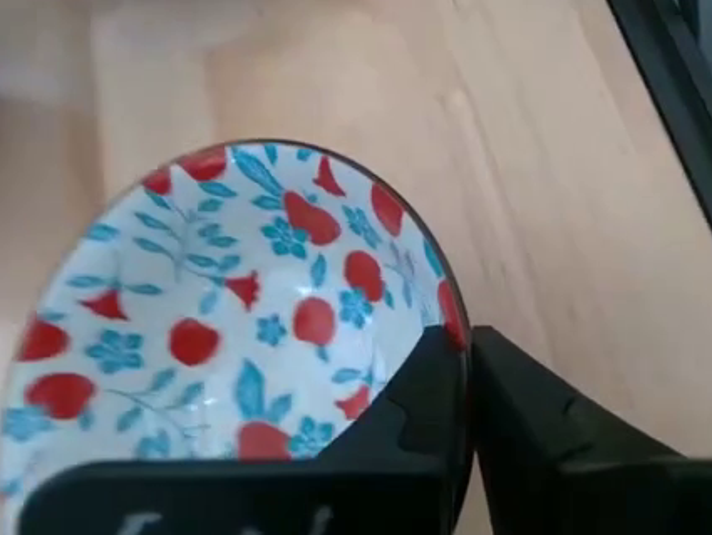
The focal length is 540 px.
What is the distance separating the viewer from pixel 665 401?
0.150m

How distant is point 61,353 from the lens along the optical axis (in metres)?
0.141

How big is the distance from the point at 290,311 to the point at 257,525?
0.112 metres

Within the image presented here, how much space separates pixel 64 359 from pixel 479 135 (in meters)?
0.140

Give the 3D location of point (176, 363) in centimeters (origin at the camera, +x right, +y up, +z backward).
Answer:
(-4.7, -2.5, -15.0)

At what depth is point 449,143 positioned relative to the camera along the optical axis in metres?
0.187

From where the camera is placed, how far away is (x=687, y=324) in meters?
0.153

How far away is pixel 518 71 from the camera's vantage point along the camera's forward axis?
0.615ft

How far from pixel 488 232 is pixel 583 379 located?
0.181 ft

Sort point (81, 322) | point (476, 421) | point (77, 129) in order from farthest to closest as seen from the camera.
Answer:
point (77, 129) → point (81, 322) → point (476, 421)

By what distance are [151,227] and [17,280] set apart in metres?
0.106

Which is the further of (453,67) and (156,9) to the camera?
(156,9)

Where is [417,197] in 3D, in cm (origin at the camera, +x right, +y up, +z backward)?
(2.2, 2.4, -18.5)

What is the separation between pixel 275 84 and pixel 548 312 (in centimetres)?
13.2

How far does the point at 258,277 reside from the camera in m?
0.149

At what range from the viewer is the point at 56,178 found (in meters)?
0.225

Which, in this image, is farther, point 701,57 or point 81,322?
point 701,57

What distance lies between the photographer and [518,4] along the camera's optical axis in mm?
194

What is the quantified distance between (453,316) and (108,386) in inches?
3.66

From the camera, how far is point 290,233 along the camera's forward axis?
0.142 metres

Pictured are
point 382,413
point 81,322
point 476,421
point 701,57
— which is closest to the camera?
point 382,413

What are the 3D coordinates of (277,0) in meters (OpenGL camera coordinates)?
(-0.031, 0.107, -0.221)

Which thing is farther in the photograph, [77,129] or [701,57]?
[77,129]
